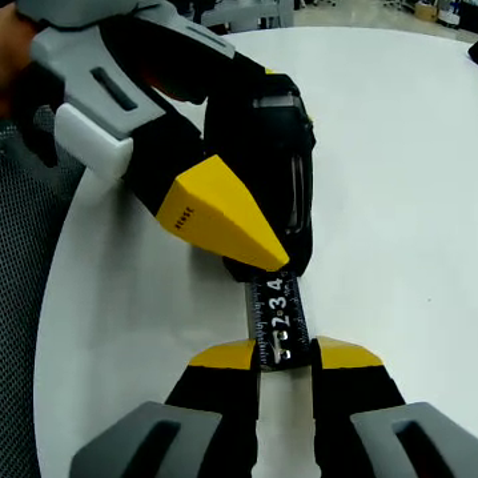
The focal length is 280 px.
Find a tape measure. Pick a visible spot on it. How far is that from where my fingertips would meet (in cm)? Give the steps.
Where the fingertips would meet: at (285, 336), depth ≈ 12.5 cm
Tape measure: at (280, 329), depth ≈ 11.6 cm
Forward = object depth - fingertip depth = 11.6 - 12.5 = -0.9 cm
Right of the fingertips ≈ -0.3 cm
Down from the fingertips ≈ -0.8 cm
Distance = √(forward² + right² + down²) = √((-0.9)² + (-0.3)² + (-0.8)²) = 1.2 cm
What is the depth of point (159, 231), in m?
0.17
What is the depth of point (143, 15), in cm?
11.8
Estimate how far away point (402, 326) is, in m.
0.12
